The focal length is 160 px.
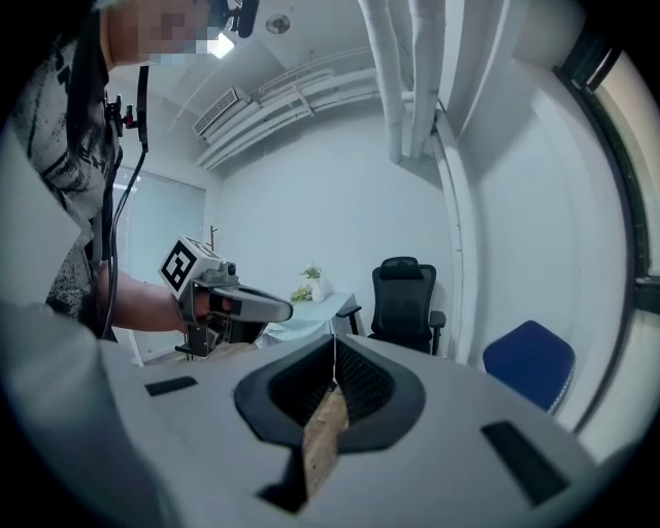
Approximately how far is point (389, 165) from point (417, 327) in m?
1.481

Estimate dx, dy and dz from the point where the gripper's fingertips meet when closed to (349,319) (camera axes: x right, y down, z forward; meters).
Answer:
(0.135, 0.394, 1.039)

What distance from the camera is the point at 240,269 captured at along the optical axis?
214.4 centimetres

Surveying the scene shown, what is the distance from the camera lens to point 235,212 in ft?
7.216

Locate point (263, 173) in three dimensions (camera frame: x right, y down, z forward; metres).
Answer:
(-0.992, -1.257, 1.967)

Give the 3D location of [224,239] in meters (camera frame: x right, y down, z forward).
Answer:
(-1.828, -0.358, 2.316)

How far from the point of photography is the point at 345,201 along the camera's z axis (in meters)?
1.518

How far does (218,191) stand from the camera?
2363 mm

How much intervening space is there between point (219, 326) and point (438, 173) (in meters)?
1.763

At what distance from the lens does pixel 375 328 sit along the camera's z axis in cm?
126.0

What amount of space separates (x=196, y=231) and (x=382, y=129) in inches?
117.13

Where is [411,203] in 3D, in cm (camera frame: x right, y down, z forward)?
(72.6, -52.2, 128.4)

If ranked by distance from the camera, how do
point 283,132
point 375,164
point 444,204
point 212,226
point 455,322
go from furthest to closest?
1. point 212,226
2. point 283,132
3. point 375,164
4. point 444,204
5. point 455,322

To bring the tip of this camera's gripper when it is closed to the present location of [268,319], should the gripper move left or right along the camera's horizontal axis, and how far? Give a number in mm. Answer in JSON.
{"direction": "left", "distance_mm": 75}

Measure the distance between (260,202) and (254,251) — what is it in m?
0.680

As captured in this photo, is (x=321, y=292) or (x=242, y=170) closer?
(x=321, y=292)

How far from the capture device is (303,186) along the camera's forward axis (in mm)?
1707

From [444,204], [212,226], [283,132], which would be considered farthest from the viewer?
[212,226]

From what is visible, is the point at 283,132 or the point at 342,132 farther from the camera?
the point at 283,132

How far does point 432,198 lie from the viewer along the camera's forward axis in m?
1.208

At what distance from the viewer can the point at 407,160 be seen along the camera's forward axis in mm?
1269

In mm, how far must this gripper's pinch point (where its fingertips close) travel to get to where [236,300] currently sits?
131

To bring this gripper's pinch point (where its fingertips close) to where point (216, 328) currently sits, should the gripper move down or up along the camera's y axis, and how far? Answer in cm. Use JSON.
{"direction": "down", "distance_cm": 4.8}

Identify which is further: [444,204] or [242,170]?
[242,170]

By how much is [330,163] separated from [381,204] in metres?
0.760

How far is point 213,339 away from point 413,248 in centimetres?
144.4

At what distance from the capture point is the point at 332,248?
5.186ft
